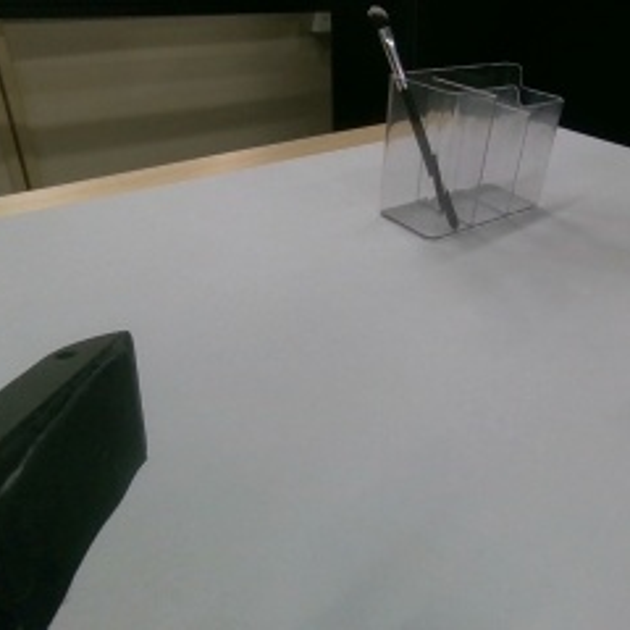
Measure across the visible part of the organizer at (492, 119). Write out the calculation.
Real size ≈ 12.4 cm
Edges: (465, 230), (478, 68)
Size in the image = √((478 − 465)² + (230 − 68)²) = 163 px
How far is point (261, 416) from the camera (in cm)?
24.5
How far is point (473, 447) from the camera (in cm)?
23.8
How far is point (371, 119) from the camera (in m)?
1.43
